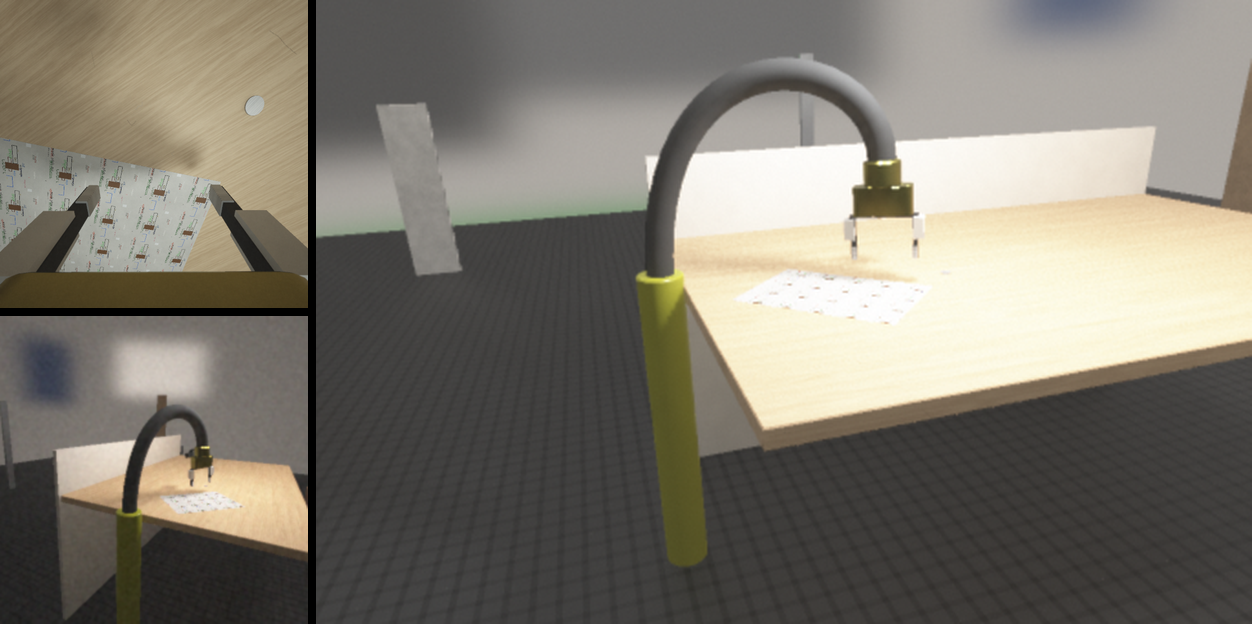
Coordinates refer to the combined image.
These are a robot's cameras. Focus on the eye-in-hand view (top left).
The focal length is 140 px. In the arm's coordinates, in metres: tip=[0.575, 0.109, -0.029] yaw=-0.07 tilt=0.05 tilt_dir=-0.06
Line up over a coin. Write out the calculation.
Coin: pixel (254, 106)
Where the gripper would land: (152, 170)
Error right in the image ≈ 0.111 m
Error up in the image ≈ 0.075 m
Image right, in the arm's axes = (cos(yaw), sin(yaw)) = (cos(-0.07), sin(-0.07)) = (0.998, -0.070)
Image up, in the arm's axes = (-sin(yaw), cos(yaw)) = (0.070, 0.998)
Move = error right × image right + error up × image up = 0.111 × (0.998, -0.070) + 0.075 × (0.070, 0.998) = (0.116, 0.067) m
Target = tip + move = (0.575, 0.109) + (0.116, 0.067) = (0.691, 0.176) m
Length of the move = √(0.116² + 0.067²) = 0.134 m
Lined up to begin with (within 0.02 m)? 0.134 ≥ 0.02, so no
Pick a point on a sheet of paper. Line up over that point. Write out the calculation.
Sheet of paper: pixel (125, 215)
Where the gripper would land: (152, 170)
Error right in the image ≈ -0.037 m
Error up in the image ≈ -0.066 m
Image right, in the arm's axes = (cos(yaw), sin(yaw)) = (cos(-0.07), sin(-0.07)) = (0.998, -0.070)
Image up, in the arm's axes = (-sin(yaw), cos(yaw)) = (0.070, 0.998)
Move = error right × image right + error up × image up = -0.037 × (0.998, -0.070) + (-0.066) × (0.070, 0.998) = (-0.042, -0.063) m
Target = tip + move = (0.575, 0.109) + (-0.042, -0.063) = (0.533, 0.046) m
Length of the move = √((-0.042)² + (-0.063)²) = 0.076 m
Lined up to begin with (within 0.02 m)? 0.076 ≥ 0.02, so no
